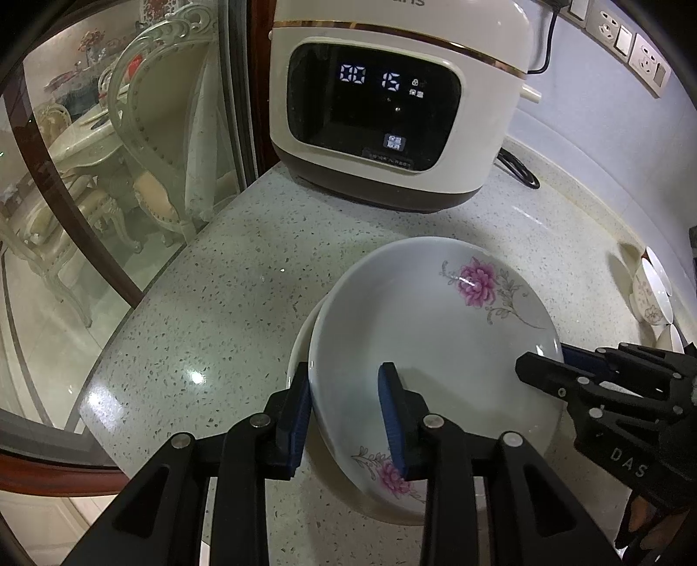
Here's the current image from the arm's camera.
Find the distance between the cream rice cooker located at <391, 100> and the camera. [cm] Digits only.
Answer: 12.7
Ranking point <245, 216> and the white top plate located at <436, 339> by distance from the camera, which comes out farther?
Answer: point <245, 216>
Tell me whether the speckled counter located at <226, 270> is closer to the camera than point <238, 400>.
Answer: no
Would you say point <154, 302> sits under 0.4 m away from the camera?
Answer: yes
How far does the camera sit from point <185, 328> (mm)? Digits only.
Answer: 178
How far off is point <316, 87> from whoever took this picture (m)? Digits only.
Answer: 0.133
